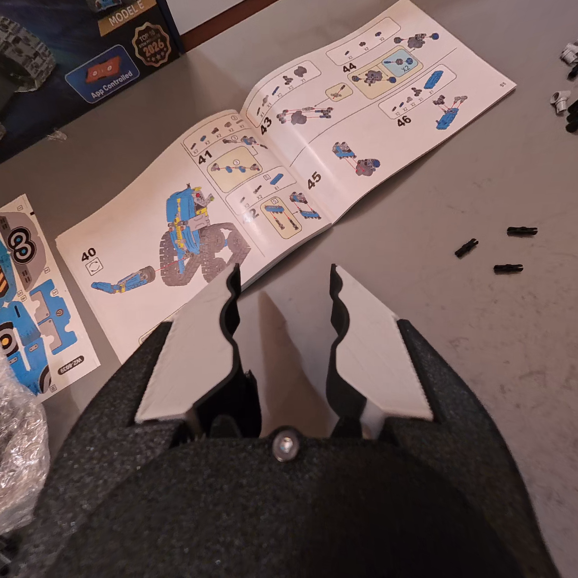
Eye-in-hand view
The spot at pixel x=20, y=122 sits 19.9 centimetres from the camera.
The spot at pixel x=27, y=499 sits 13.9 centimetres from the camera.
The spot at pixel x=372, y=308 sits 9.8 centimetres from the camera.
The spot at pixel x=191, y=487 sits 4.5 centimetres from the camera.
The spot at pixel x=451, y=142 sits 18.8 centimetres from the camera.
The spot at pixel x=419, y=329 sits 16.7 centimetres from the camera.
